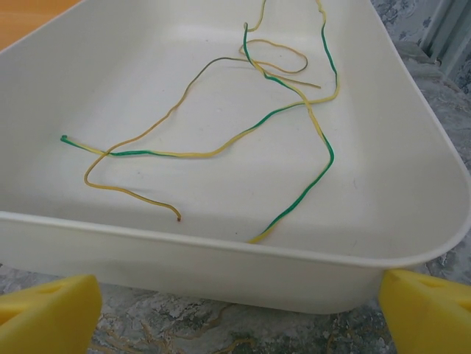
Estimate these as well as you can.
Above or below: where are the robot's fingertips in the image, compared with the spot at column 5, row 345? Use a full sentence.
In the image, the robot's fingertips are above the spot at column 5, row 345.

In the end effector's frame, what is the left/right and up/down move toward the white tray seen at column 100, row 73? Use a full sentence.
The planar move that aligns the end effector with the white tray is 12.4 cm left and 4.7 cm up.

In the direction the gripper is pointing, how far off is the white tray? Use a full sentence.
The gripper's remaining advance to be level with the white tray is 20.5 cm.

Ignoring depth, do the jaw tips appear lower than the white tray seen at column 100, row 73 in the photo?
Yes.

